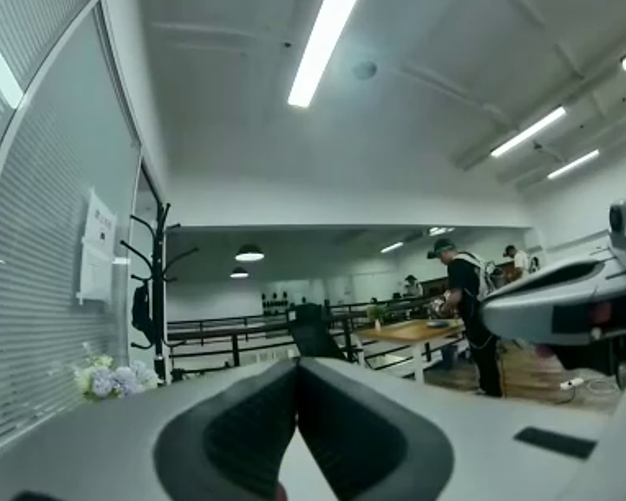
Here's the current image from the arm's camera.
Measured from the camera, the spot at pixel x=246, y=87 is 2.36 metres away.
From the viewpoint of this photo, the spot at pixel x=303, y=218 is 2.90 metres away.
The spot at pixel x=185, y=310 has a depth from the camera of 4.80 metres.
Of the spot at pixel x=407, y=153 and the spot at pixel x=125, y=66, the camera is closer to the spot at pixel x=125, y=66.
